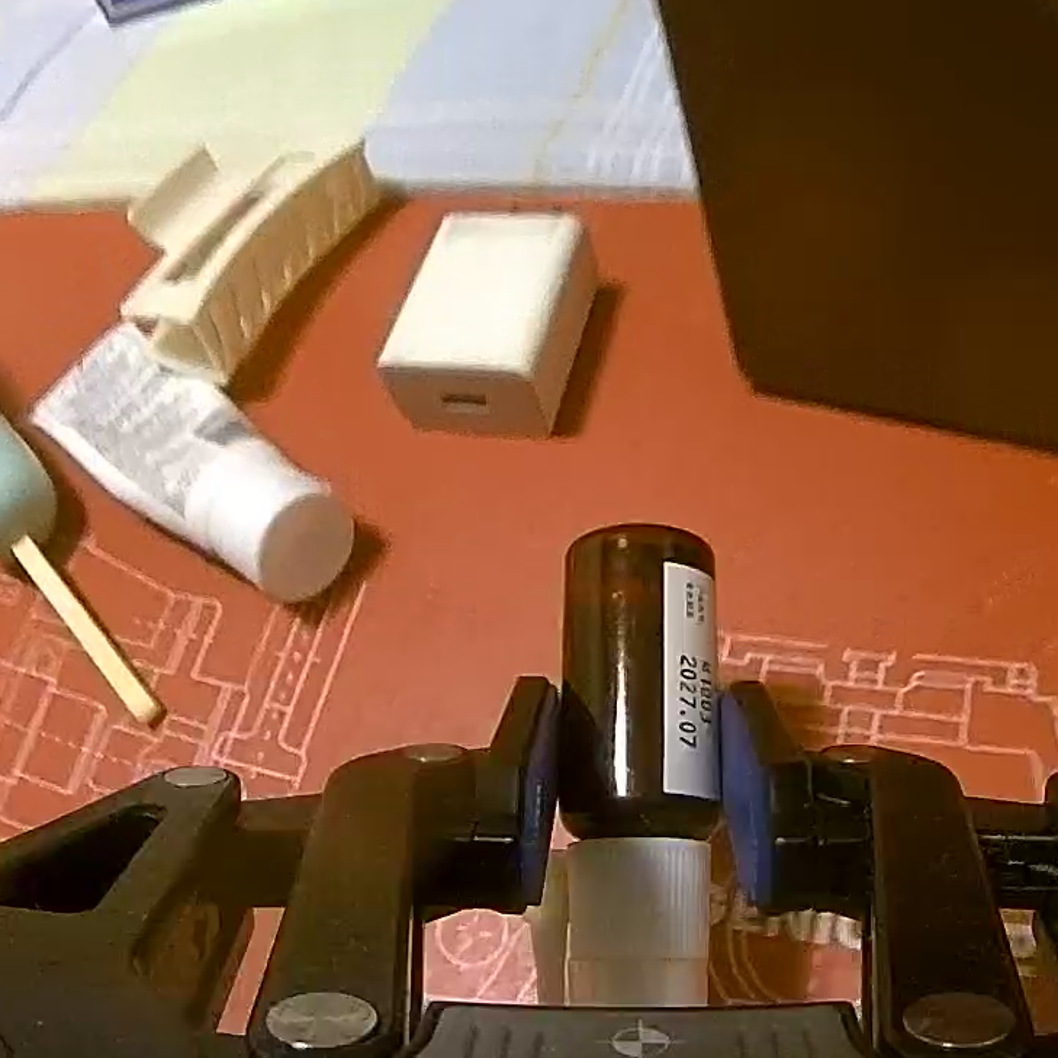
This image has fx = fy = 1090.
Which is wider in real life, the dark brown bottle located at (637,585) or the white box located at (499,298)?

the white box

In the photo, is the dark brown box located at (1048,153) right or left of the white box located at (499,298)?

right

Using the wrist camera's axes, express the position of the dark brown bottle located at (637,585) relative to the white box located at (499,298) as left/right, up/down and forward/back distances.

right: 3.3 cm, down: 5.3 cm and back: 12.0 cm

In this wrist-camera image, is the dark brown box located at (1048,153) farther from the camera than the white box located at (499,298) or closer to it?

closer

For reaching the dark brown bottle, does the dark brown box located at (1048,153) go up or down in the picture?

down

